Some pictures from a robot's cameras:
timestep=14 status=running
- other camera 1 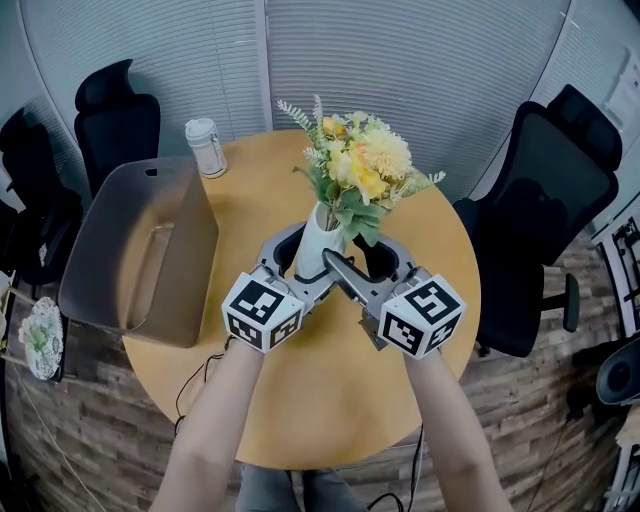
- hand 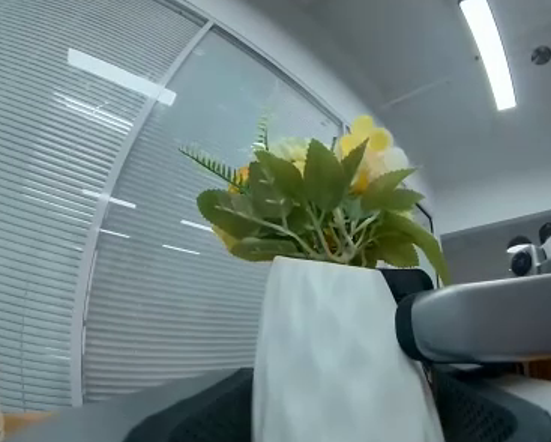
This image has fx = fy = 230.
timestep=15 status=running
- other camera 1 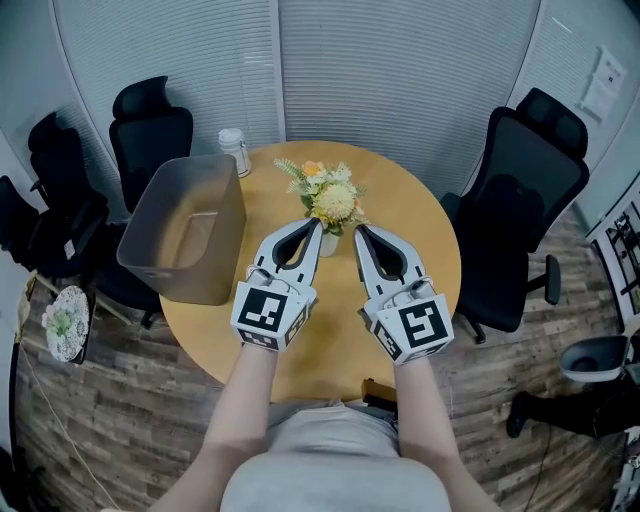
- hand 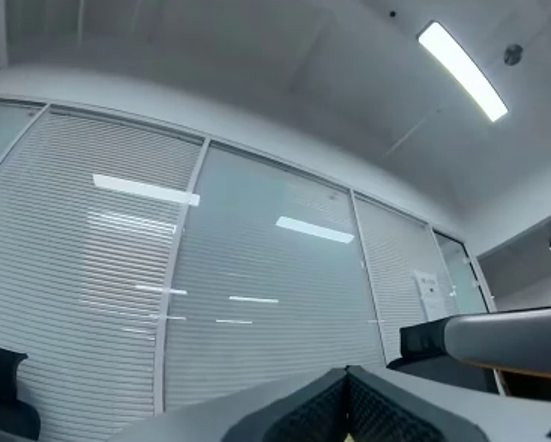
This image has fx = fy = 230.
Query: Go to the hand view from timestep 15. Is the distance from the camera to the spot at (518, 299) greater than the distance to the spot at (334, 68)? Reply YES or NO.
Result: YES.
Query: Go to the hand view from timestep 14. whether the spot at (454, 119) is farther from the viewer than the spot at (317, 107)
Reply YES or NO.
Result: YES.
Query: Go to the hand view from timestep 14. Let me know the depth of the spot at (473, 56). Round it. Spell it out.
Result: One hundred fifty-five centimetres.
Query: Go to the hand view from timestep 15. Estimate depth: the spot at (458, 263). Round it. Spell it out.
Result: One hundred ninety-one centimetres.
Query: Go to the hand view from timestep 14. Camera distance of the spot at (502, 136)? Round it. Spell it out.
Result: Two hundred one centimetres.
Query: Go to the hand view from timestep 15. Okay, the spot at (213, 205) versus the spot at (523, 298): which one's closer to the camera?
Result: The spot at (213, 205).
